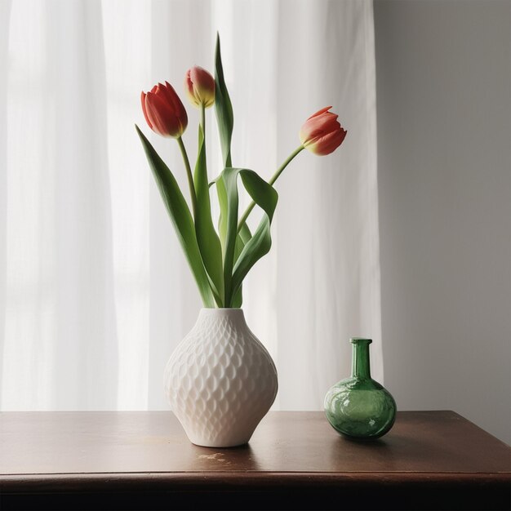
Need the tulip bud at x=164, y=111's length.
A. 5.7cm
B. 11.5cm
A
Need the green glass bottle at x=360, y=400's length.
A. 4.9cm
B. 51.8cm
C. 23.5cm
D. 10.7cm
D
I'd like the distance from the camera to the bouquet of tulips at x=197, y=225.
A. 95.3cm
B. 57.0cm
A
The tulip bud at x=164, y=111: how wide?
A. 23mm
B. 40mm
B
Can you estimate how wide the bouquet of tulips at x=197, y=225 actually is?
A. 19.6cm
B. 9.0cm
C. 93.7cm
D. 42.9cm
A
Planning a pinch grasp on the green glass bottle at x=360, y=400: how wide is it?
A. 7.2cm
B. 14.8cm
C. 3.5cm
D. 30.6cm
A
